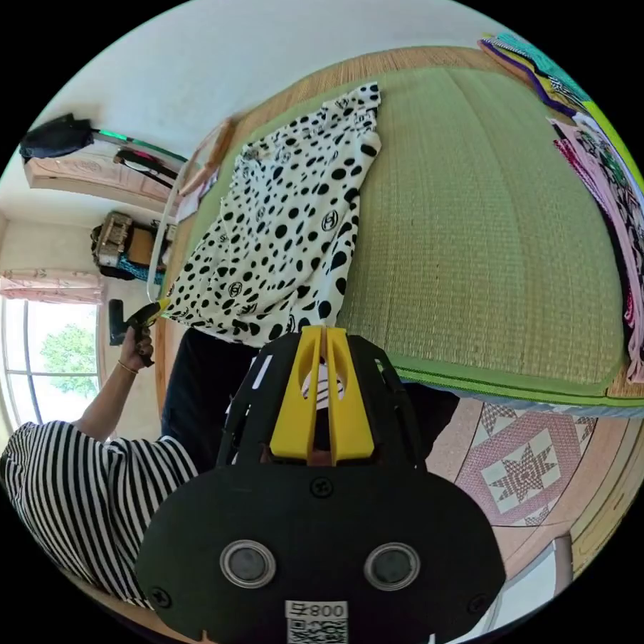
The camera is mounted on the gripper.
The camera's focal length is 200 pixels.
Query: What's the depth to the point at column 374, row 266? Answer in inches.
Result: 9.2 in
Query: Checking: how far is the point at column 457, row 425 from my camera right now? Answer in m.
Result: 0.544 m
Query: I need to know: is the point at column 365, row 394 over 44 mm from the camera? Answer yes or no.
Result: Yes
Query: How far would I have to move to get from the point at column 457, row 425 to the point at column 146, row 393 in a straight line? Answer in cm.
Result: 327.4 cm
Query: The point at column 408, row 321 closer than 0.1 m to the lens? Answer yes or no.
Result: No
